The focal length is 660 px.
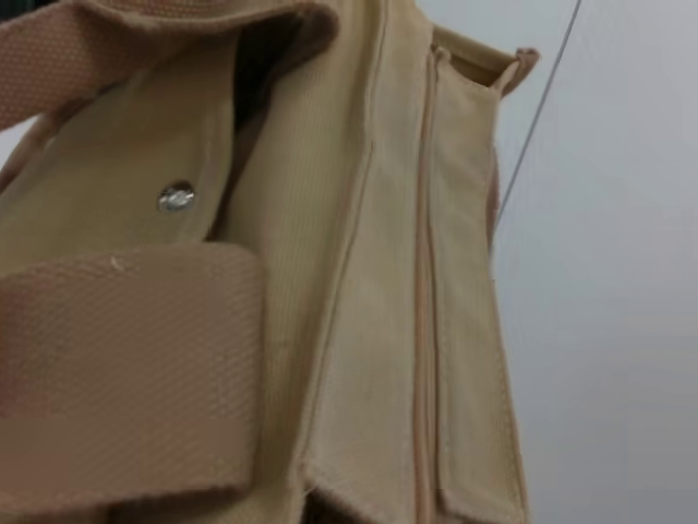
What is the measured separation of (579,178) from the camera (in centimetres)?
57.3

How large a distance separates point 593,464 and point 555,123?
0.29 meters

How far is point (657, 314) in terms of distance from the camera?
0.54 m

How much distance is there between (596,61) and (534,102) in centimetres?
5.9

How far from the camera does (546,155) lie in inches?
23.10

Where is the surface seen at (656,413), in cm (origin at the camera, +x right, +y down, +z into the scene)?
(24.2, 12.1, 53.9)

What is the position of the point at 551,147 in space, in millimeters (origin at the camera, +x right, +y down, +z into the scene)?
(172, -102, 585)

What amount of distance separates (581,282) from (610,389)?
9.2 centimetres

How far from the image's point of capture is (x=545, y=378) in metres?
0.58

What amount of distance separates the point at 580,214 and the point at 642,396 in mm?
159

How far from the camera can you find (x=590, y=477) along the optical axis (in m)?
0.56

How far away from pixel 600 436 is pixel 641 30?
34.2 centimetres

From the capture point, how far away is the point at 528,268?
0.59 m

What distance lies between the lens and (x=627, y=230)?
55.4 cm

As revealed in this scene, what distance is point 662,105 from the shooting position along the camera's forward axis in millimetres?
548

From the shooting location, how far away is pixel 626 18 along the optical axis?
0.57 meters

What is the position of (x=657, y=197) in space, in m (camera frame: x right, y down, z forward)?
(0.246, -0.054, 0.545)

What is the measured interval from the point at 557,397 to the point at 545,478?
0.07m
